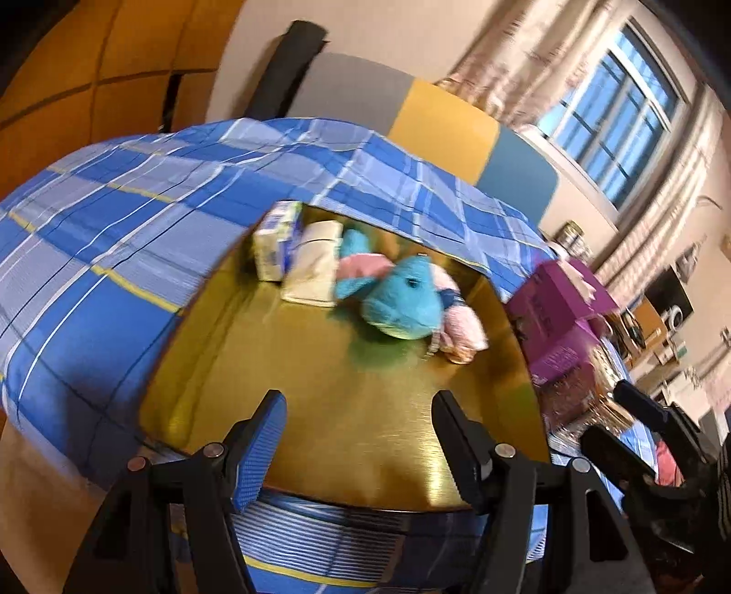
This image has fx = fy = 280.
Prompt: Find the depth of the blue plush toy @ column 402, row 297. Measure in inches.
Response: I'd estimate 8.7 inches.

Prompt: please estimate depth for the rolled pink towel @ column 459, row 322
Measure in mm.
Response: Close to 260 millimetres.

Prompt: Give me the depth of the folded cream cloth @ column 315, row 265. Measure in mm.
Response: Roughly 258 millimetres.

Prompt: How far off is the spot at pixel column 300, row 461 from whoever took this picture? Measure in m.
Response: Roughly 0.162 metres.

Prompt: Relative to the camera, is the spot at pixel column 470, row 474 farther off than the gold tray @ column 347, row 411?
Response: Nope

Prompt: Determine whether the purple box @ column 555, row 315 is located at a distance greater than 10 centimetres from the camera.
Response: Yep

